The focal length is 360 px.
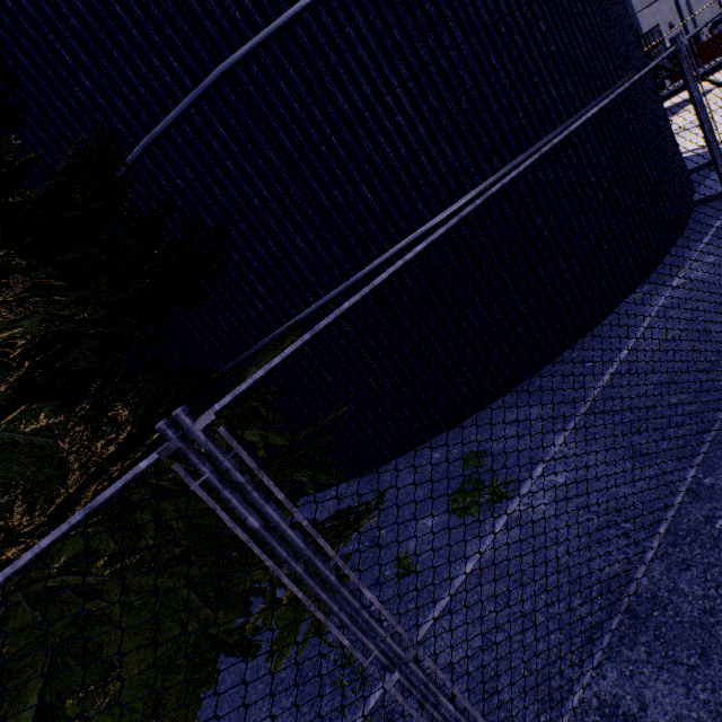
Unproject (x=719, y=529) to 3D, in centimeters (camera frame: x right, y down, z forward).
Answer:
(275, 130, 277)

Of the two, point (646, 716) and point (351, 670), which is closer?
point (646, 716)

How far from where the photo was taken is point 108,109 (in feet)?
15.8

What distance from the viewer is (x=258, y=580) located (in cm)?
327

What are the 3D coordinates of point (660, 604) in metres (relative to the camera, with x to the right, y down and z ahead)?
(2.17, 1.76, 2.62)

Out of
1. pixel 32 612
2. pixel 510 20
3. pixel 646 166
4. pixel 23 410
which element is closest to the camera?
pixel 32 612

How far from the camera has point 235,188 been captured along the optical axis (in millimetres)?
5051

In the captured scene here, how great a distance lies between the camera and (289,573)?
3119 millimetres

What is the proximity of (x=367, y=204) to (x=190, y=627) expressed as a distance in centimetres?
521

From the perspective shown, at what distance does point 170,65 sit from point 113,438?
4906 mm

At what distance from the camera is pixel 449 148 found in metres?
5.10

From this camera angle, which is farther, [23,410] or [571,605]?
[23,410]

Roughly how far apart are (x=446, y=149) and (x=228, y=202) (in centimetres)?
317

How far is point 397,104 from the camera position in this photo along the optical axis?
4867mm

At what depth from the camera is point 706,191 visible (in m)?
7.44

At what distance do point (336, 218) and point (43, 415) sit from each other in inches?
178

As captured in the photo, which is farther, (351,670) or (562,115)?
(562,115)

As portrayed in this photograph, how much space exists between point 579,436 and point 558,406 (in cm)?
70

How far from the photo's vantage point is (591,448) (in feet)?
13.4

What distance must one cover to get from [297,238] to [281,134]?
1321 millimetres

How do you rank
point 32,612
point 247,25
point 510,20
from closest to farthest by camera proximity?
1. point 32,612
2. point 247,25
3. point 510,20

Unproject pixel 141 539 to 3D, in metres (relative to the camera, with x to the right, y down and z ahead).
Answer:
(-2.05, 1.67, 3.37)

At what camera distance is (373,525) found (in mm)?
5023
